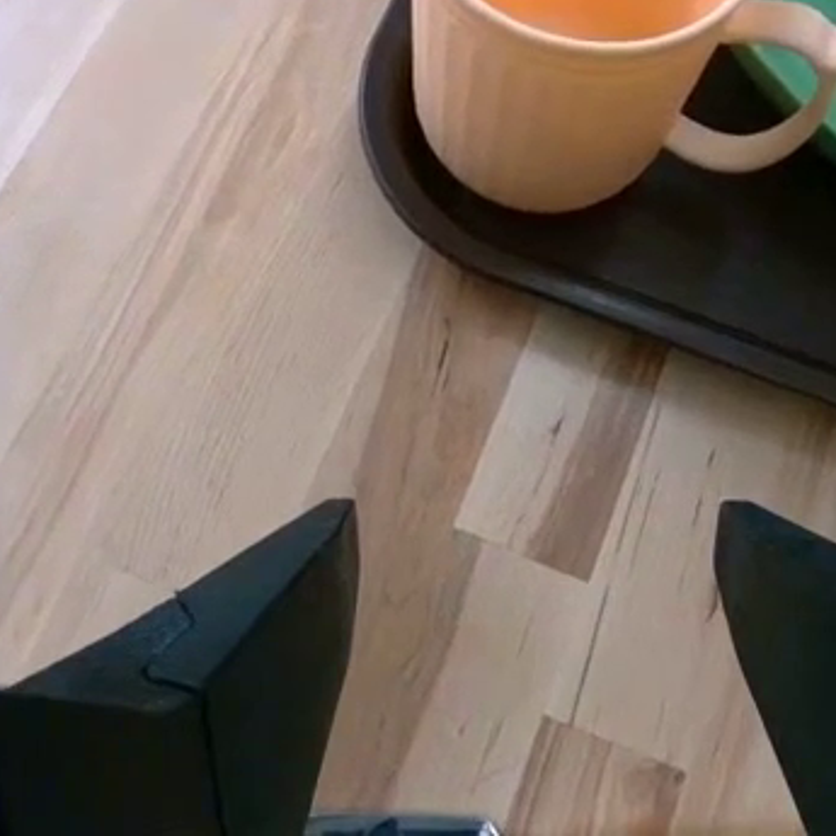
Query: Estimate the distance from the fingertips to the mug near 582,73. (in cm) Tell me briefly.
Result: Around 12.4 centimetres, I'd say.
